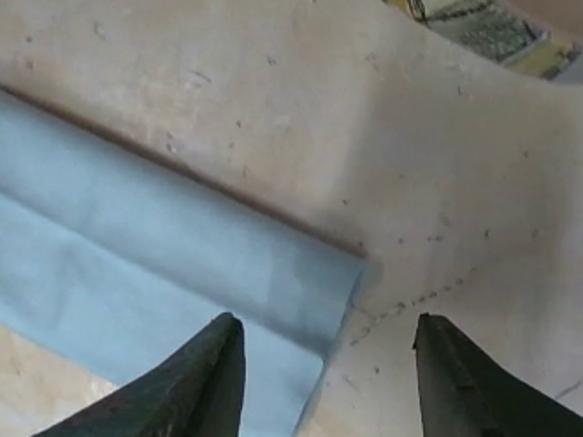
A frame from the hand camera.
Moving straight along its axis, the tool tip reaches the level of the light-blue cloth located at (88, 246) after 31 mm.
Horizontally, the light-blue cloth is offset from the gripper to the left.
